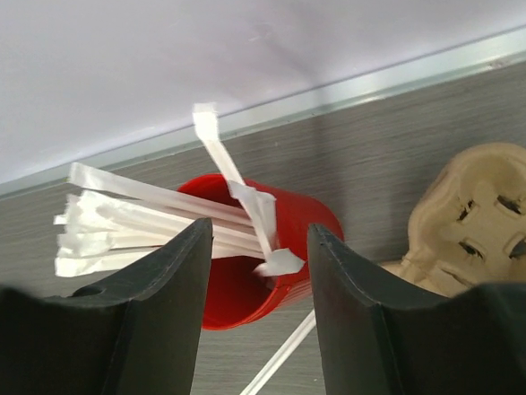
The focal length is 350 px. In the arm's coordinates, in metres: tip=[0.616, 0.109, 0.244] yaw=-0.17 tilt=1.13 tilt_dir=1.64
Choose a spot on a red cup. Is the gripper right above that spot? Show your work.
Red cup: at (238, 298)
Going straight down, the gripper lands at: (361, 250)
Offset right in the picture ≈ -0.077 m
Offset up in the picture ≈ -0.040 m
Picture right, in the arm's axes = (cos(yaw), sin(yaw)) = (cos(-0.17), sin(-0.17)) = (0.986, -0.169)
Picture up, in the arm's axes = (-sin(yaw), cos(yaw)) = (0.169, 0.986)
Move = offset right · picture right + offset up · picture up = -0.077 · (0.986, -0.169) + (-0.040) · (0.169, 0.986) = (-0.083, -0.026) m
New position = tip + move = (0.616, 0.109) + (-0.083, -0.026) = (0.533, 0.083) m
Distance to move = √((-0.083)² + (-0.026)²) = 0.087 m
Lined up (within 0.02 m)? 0.087 ≥ 0.02, so no
